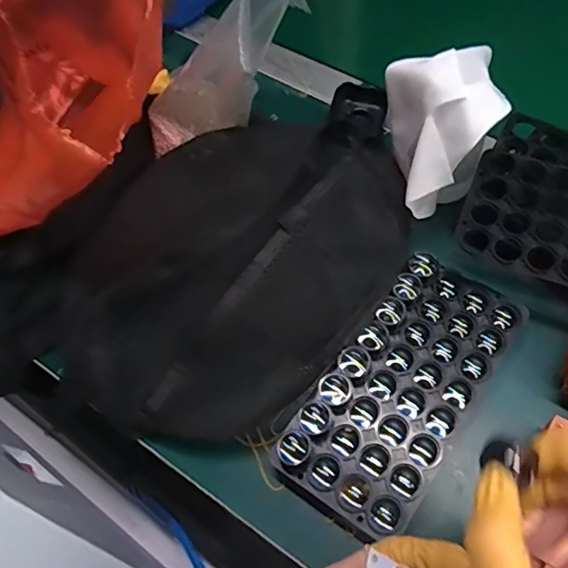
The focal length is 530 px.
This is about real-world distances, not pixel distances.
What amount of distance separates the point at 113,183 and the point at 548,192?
0.344m

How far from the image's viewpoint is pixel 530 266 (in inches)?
14.04

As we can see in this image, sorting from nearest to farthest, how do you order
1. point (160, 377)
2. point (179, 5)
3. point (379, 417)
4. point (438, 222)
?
point (379, 417) → point (160, 377) → point (438, 222) → point (179, 5)

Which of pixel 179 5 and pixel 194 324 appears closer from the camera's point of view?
pixel 194 324

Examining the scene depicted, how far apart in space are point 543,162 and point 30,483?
531 millimetres

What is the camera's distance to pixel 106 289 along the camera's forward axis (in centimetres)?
43.6

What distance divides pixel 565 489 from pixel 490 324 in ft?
0.594

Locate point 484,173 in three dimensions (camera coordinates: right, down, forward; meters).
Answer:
(0.155, -0.085, 0.395)

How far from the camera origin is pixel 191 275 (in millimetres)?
436

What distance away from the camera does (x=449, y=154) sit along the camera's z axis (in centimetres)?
37.4

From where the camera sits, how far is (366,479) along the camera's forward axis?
1.112ft

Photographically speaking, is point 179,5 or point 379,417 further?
point 179,5

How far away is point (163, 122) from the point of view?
49.8cm

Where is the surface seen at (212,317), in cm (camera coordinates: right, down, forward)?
(-5.2, 2.5, 40.5)

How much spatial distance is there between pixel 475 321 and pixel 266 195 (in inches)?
7.75

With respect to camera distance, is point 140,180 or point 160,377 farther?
point 140,180

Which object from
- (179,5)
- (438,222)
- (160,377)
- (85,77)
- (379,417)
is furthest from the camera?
(179,5)

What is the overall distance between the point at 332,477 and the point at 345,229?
0.189 metres

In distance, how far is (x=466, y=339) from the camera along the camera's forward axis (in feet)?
1.232

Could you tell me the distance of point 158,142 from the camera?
0.503m

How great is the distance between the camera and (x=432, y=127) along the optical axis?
0.372 metres

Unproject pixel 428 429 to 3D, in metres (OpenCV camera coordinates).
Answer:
(0.099, 0.099, 0.347)

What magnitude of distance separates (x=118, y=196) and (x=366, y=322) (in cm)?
23.4
